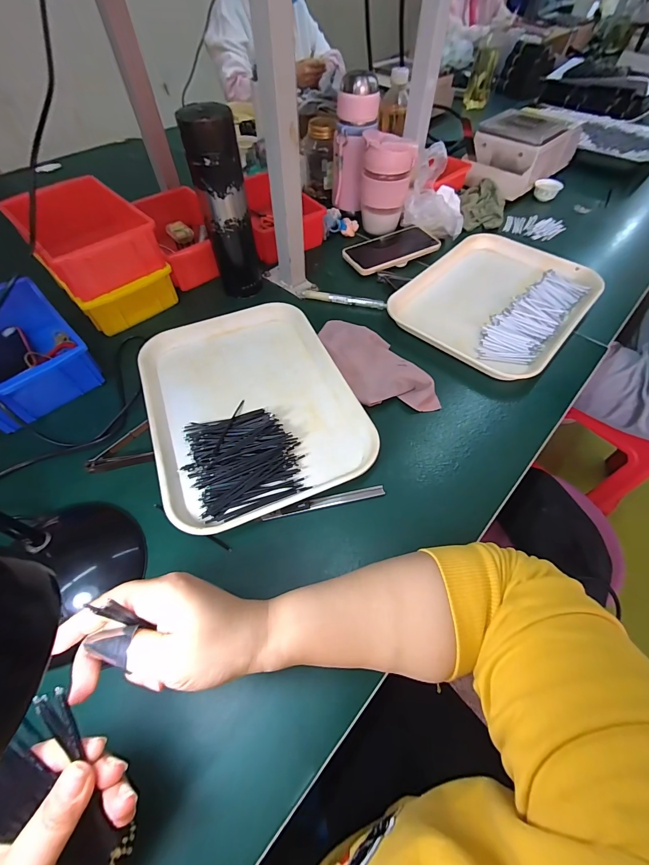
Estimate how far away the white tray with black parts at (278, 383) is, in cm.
41.2
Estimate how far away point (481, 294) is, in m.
0.506
